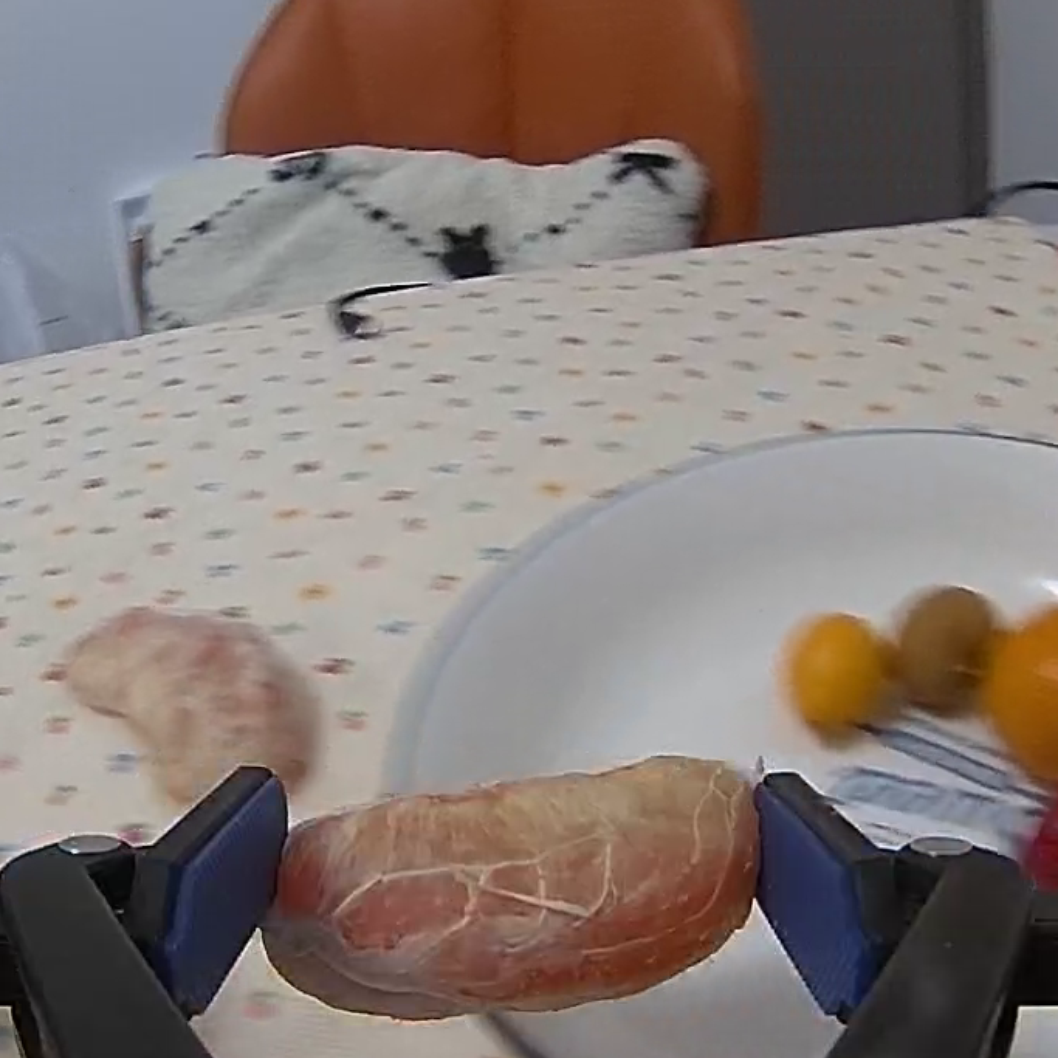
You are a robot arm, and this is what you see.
Operator: To get to the peeled pomelo segment at (515,903), which way along the depth axis does the small yellow fruit at (832,668) move, closer to the camera or farther from it?
Robot: Closer.
Operator: With the kiwi at (950,643) as the reference, is the peeled pomelo segment at (515,903) down or up on screen?
Robot: Down.
Operator: Against the kiwi at (950,643), is the peeled pomelo segment at (515,903) farther from or nearer to the camera? Reply farther or closer.
Robot: Closer.
Operator: one word, left or right: which side of the peeled pomelo segment at (515,903) is the small yellow fruit at (832,668) on in the picture?
Robot: Right.
Operator: Is a gripper opening of 0.05 m too small to fit around the small yellow fruit at (832,668)? Yes or no?
Robot: No.
Operator: in this photo, which way does the peeled pomelo segment at (515,903) have to slide to end up at the kiwi at (950,643): right or left?
Robot: Right.
